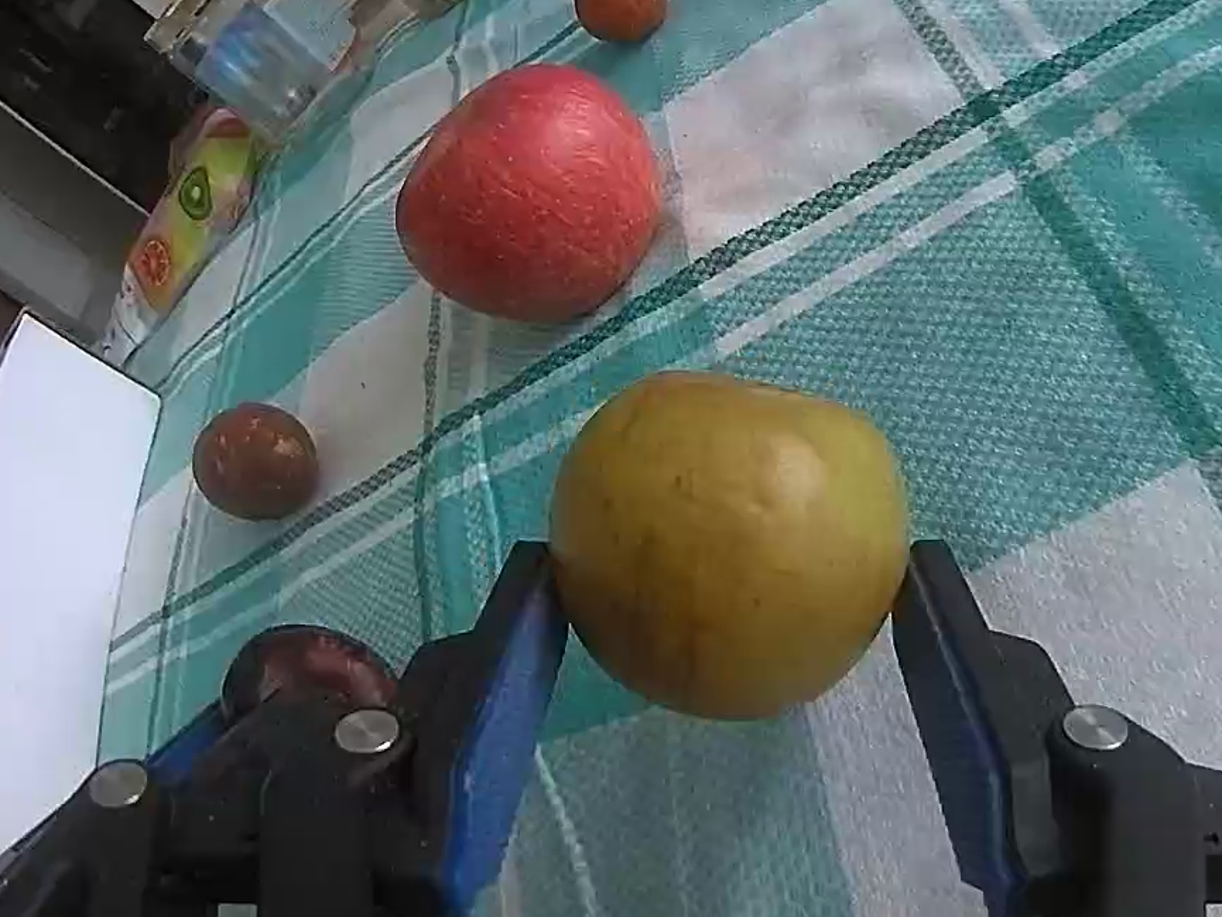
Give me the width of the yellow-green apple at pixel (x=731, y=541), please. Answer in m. It measures about 0.045 m.
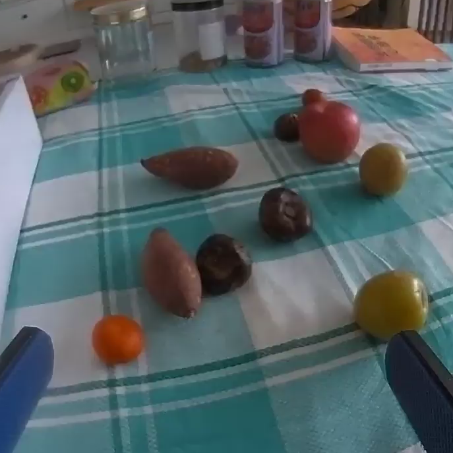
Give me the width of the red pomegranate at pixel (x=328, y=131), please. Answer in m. It measures about 0.068 m.
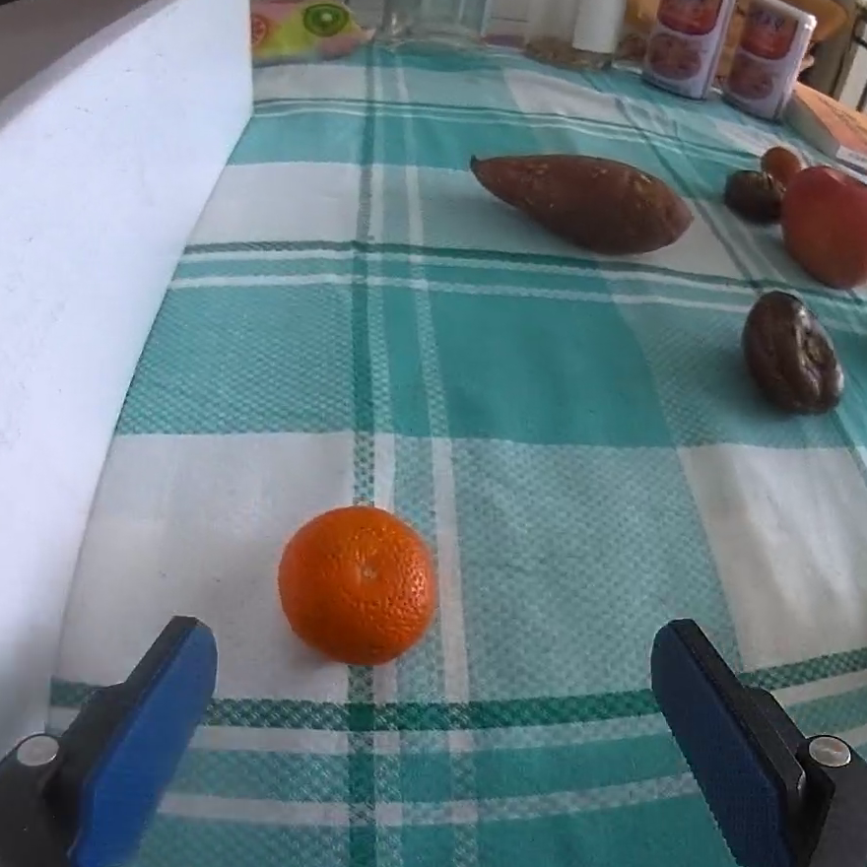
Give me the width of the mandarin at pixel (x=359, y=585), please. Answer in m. It measures about 0.034 m.
